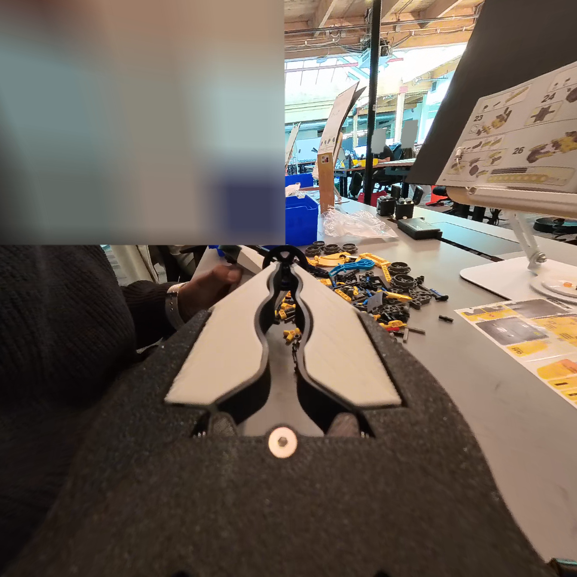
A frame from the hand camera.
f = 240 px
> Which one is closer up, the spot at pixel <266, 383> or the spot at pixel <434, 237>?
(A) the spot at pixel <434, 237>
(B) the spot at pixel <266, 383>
(B) the spot at pixel <266, 383>
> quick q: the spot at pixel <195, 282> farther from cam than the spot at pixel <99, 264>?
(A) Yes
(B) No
(A) Yes
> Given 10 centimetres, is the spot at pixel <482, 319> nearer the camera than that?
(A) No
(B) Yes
(A) No
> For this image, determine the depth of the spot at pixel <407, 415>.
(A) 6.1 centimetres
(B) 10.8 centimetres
(A) 6.1 centimetres
